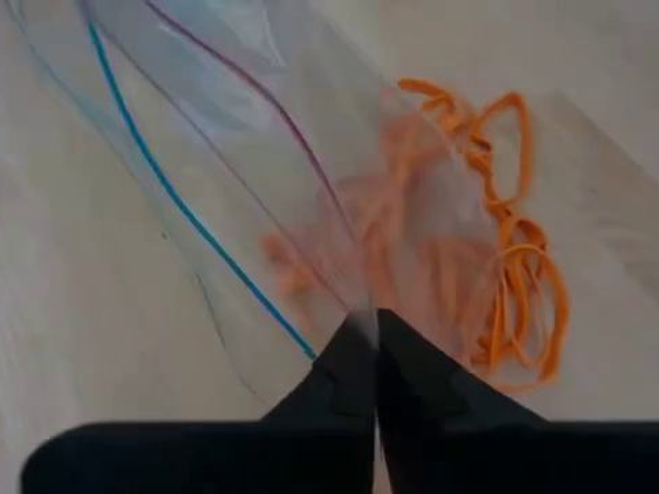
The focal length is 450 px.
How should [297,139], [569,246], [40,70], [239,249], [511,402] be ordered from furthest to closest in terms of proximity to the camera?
[40,70]
[297,139]
[239,249]
[569,246]
[511,402]

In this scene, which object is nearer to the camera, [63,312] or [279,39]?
[63,312]

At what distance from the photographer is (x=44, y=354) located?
0.24 m

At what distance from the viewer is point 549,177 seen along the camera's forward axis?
0.743 feet

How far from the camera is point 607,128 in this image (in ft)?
0.76

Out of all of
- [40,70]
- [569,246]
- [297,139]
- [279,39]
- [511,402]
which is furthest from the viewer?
[40,70]

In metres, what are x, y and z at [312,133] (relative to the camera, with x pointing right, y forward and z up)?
(-0.010, 0.260, 0.066)

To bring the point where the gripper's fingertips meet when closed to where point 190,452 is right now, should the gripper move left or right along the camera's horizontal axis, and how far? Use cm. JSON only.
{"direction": "left", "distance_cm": 2.3}

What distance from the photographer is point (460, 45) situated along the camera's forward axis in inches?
10.49

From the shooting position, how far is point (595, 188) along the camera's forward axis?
22.0cm

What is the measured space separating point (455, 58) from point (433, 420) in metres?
0.25

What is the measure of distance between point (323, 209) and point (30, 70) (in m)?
0.25

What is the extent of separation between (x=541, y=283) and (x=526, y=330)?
24 millimetres

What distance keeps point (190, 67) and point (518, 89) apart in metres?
0.21

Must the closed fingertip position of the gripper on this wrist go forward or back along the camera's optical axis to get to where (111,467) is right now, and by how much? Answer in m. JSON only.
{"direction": "back", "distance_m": 0.073}

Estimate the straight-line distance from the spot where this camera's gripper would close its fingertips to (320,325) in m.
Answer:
0.11

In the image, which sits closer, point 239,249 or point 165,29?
point 239,249

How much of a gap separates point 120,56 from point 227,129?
4.34 inches

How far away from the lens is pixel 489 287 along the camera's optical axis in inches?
8.12

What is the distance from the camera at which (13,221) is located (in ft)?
0.90

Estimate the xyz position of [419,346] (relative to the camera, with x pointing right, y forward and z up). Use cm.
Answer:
(1.7, 8.3, -1.9)

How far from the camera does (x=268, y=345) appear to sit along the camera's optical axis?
219 millimetres

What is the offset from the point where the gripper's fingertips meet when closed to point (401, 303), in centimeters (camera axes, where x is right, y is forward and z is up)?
(2.2, 10.1, -0.7)

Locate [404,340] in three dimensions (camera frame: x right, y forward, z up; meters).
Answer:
(0.014, 0.085, -0.018)

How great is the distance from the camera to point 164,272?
24.3cm

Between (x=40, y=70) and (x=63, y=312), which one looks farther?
(x=40, y=70)

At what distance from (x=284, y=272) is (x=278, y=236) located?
0.82 inches
